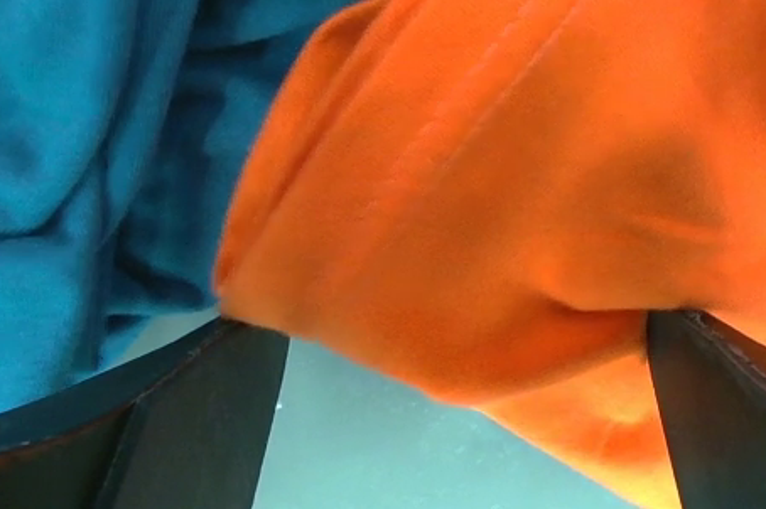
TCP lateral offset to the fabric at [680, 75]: 4 centimetres to the right
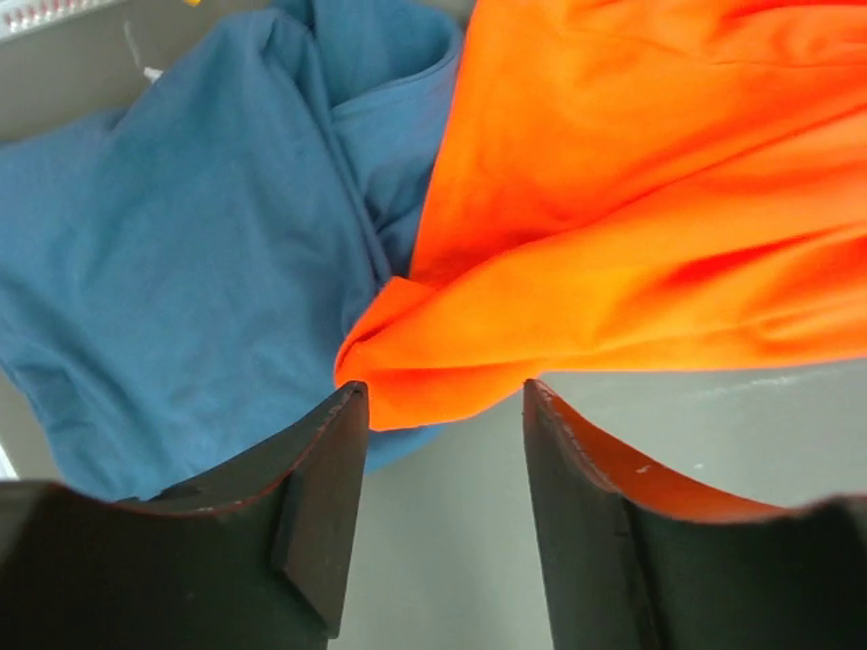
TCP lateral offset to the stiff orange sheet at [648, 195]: 9 centimetres to the right
